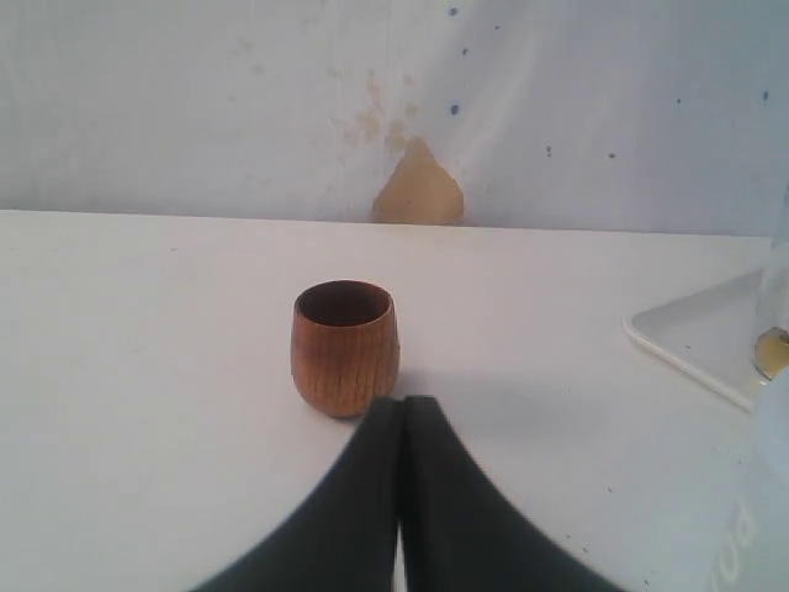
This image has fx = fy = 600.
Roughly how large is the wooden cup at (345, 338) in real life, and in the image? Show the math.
Real span ≈ 9.6 cm
Opposite edges: (345, 280), (345, 418)
Apparent span = 418 - 280 = 138 px
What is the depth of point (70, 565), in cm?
30.5
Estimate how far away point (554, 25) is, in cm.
62.1
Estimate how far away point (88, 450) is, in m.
0.38
